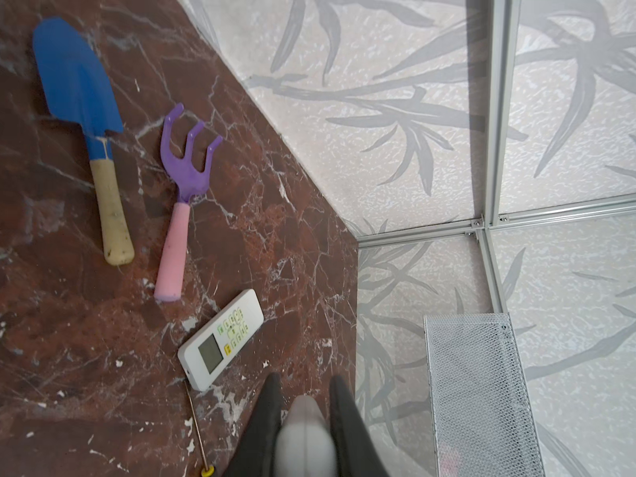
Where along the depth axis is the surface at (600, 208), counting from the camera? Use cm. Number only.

67.9

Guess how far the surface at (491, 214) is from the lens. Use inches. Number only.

28.4

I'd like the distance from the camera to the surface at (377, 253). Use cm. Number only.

92.1

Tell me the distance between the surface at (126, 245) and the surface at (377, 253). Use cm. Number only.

77.9

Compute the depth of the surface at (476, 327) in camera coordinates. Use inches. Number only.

25.5

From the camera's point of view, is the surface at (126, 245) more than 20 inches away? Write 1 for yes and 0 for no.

0

